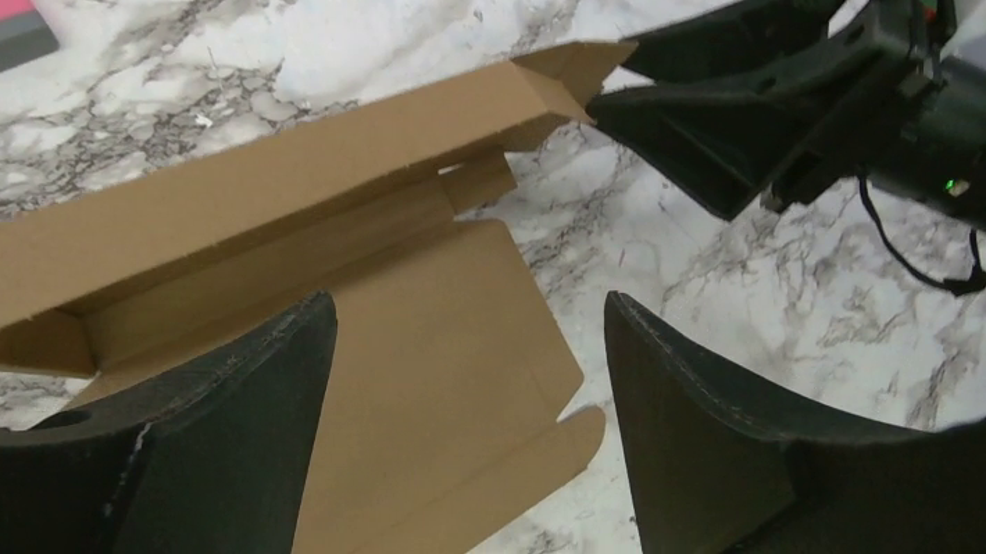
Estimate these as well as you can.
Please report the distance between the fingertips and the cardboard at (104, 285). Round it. Roughly 4 in.
